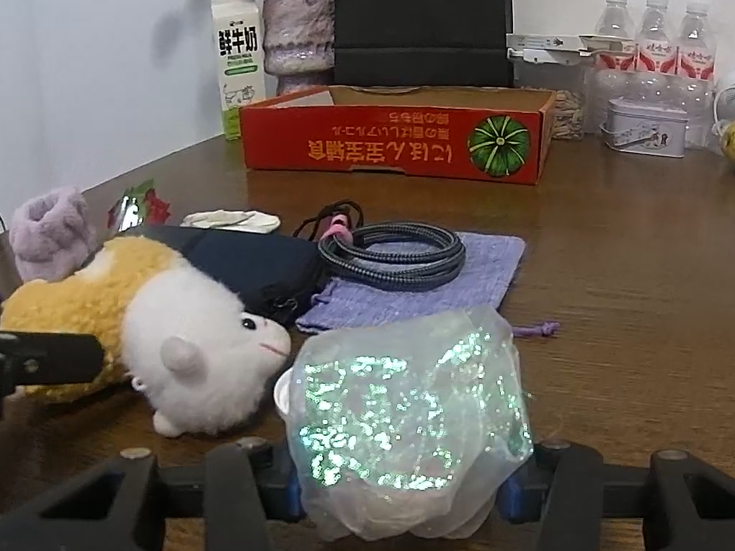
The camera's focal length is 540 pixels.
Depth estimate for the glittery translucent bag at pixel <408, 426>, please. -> 4.0in.
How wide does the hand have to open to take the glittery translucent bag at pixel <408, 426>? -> 1.9in.
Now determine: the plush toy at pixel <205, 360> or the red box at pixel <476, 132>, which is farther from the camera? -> The red box.
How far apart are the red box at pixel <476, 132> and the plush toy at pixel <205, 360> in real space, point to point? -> 14.9in.
